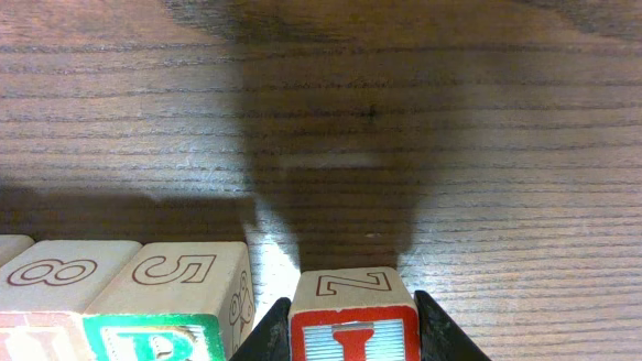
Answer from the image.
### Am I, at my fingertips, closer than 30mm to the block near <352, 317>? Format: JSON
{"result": true}

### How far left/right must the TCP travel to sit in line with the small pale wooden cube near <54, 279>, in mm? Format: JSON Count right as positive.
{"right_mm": -70}

